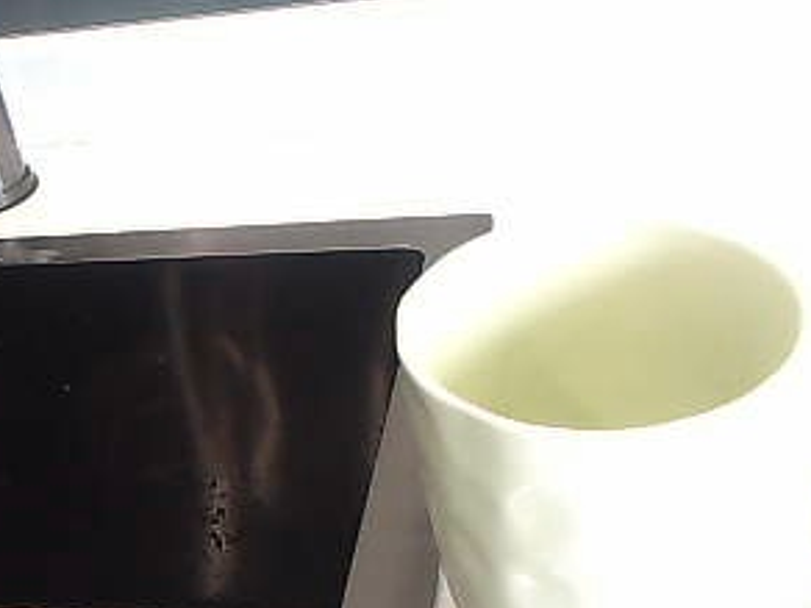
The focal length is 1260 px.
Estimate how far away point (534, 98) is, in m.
0.589
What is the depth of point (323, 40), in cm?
60.4
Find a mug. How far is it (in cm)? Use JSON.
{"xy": [587, 345], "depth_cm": 31.5}
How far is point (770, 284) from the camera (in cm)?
27.7
